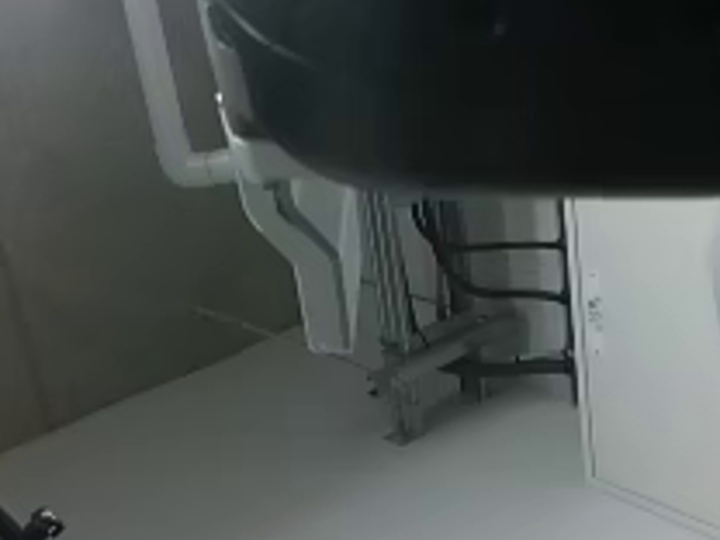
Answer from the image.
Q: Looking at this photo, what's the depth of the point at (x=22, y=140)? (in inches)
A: ~86.0 in
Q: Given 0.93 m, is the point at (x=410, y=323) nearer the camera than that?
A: no
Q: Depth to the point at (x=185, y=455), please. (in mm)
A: ~2185 mm
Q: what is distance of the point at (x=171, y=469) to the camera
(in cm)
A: ~214.3 cm
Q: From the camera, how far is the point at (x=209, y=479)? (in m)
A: ~2.079 m
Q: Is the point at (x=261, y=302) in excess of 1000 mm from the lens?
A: yes
